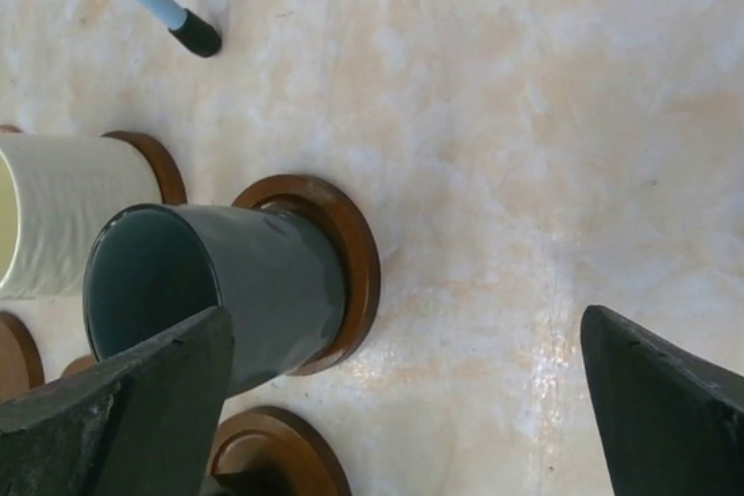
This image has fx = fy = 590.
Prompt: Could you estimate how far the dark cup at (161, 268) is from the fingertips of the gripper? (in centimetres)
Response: Approx. 18.1 centimeters

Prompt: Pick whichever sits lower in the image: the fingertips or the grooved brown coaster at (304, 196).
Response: The fingertips

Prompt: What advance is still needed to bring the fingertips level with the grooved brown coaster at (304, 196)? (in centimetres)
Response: Approx. 13.5 centimeters

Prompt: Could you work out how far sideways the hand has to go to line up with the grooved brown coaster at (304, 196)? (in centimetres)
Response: Left: 5.7 centimeters

